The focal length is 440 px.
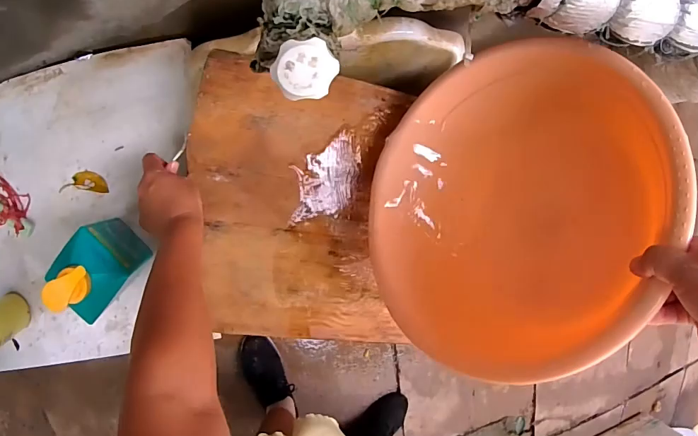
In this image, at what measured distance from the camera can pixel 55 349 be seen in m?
0.541

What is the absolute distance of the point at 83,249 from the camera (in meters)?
0.388

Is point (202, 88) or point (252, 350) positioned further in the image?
point (252, 350)

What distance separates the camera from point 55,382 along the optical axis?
888 millimetres

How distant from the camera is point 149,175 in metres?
0.458

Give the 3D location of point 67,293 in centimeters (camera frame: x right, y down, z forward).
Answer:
(-24.7, 5.8, 31.6)

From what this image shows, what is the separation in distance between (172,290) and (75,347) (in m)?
0.376

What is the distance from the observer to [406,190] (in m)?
0.546

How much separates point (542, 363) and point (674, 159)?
0.208 m

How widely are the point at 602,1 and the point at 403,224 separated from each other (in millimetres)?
344

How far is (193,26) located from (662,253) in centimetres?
62.6

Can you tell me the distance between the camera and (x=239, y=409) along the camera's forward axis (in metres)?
1.011

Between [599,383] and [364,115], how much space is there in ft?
4.796

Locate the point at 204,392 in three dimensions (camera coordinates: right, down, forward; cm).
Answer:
(-10.6, 12.1, 28.1)

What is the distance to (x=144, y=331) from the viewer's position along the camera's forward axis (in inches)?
11.96

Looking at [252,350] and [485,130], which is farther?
[252,350]

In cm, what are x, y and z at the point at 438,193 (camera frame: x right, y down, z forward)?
(11.3, -3.2, 54.4)

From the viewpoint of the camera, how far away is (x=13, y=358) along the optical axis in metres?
0.526

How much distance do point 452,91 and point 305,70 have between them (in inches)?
11.42

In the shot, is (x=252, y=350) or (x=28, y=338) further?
(x=252, y=350)

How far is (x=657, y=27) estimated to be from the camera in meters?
0.310
